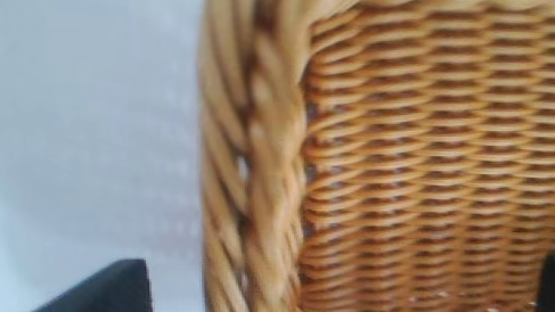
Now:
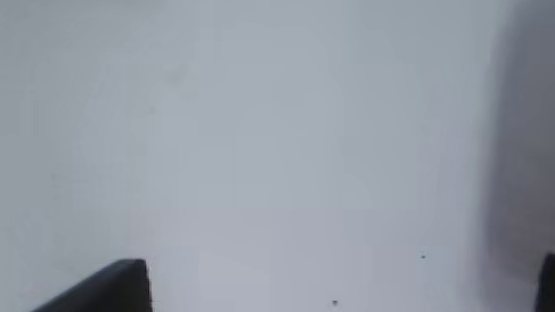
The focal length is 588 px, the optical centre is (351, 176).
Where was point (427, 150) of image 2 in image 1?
out of view
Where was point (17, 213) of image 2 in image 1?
out of view
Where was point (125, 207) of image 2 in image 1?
out of view
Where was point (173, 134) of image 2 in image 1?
out of view
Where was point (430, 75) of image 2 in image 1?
out of view
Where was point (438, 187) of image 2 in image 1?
out of view
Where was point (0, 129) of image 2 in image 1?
out of view
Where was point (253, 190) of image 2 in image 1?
out of view
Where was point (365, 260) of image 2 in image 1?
out of view
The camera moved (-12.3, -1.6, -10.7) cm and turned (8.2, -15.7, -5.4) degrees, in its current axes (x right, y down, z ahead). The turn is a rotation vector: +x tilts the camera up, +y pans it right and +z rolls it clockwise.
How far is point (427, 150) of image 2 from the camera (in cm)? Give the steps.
Same point in image 1: out of view, so can't triangulate
Estimated depth ~ 28.9 cm
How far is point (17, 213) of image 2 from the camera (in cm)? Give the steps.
Same point in image 1: out of view, so can't triangulate
Estimated depth ~ 28.9 cm
